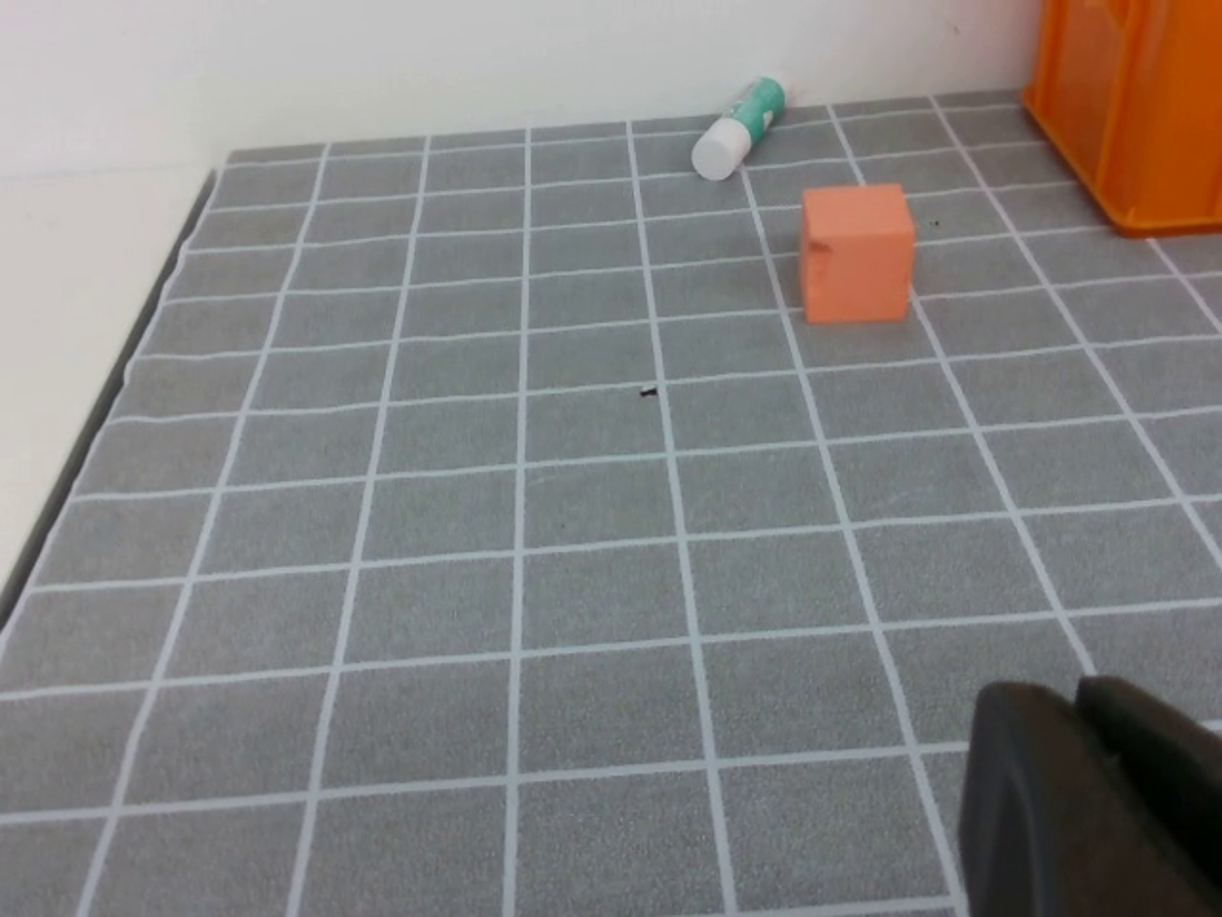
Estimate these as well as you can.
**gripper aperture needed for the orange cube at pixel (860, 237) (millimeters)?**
39

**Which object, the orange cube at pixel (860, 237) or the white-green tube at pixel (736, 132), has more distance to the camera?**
white-green tube

